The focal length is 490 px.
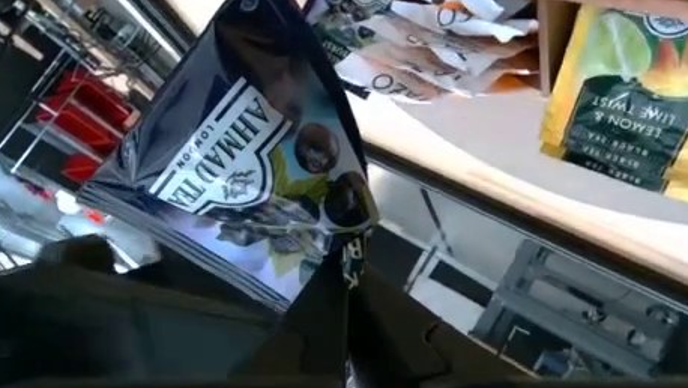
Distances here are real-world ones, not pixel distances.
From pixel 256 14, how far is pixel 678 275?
0.503m

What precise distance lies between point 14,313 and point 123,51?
6.693ft

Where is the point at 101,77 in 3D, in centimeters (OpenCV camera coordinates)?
(-109.6, -52.6, 210.9)

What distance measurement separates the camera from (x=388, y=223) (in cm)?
533.9

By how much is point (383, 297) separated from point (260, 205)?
3.5 centimetres

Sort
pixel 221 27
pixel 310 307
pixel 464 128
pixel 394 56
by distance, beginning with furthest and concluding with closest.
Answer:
pixel 464 128, pixel 394 56, pixel 221 27, pixel 310 307

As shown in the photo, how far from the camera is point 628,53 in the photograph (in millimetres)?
203

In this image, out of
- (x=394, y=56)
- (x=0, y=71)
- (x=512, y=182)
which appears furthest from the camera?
(x=0, y=71)

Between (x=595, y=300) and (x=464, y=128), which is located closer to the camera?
(x=464, y=128)

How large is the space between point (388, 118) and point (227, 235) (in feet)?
1.476

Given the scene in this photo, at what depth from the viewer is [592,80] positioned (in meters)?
0.216

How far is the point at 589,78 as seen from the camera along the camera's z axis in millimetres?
216

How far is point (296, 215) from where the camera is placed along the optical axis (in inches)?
4.08

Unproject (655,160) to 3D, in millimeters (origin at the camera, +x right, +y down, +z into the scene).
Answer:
(130, -14, 214)

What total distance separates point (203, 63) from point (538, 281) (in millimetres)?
3090

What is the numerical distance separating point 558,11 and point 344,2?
11.3 cm

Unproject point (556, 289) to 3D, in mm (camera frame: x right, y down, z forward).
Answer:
(1210, 549, 2882)

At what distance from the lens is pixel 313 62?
104 millimetres

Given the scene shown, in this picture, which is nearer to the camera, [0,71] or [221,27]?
[221,27]

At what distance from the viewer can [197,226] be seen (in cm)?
10.7

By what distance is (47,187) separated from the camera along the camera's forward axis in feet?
15.122

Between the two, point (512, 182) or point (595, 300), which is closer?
point (512, 182)

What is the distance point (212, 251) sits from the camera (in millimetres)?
108
